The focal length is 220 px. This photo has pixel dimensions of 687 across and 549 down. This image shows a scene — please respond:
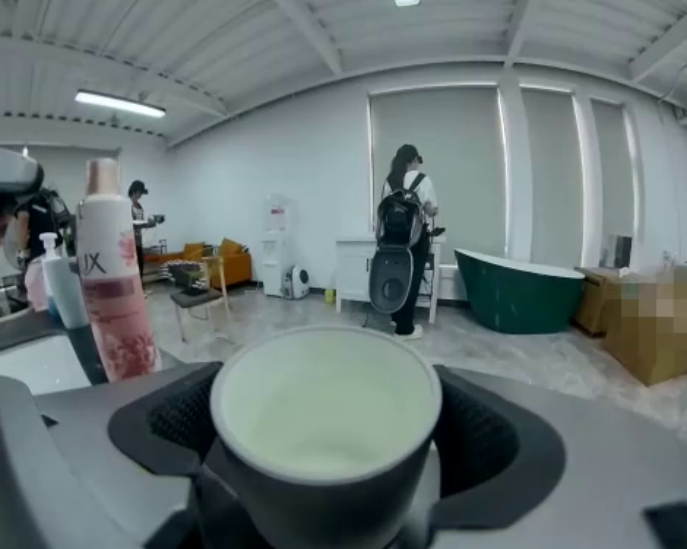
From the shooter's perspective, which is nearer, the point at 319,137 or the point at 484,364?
the point at 484,364

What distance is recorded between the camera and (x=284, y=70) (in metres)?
2.551

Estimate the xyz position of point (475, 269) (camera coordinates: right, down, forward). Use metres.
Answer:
(1.470, -0.038, 2.299)

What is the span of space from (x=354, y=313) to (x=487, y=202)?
8.118 feet

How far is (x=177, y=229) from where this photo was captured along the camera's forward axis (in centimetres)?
482.6

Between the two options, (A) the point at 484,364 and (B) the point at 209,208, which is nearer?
(A) the point at 484,364

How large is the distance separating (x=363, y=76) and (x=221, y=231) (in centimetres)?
410.3

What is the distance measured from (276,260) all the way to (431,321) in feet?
8.254

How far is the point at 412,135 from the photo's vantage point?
290.4cm

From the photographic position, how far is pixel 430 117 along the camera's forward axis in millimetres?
2747

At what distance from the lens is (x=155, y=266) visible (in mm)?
4044

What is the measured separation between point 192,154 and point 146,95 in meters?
1.926

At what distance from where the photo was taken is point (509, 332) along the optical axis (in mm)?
2224

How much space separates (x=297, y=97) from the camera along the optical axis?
314.2 cm

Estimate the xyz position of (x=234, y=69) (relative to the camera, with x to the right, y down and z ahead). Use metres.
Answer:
(-1.596, -3.116, 2.290)

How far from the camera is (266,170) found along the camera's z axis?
3663 mm

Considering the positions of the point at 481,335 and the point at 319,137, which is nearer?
the point at 481,335
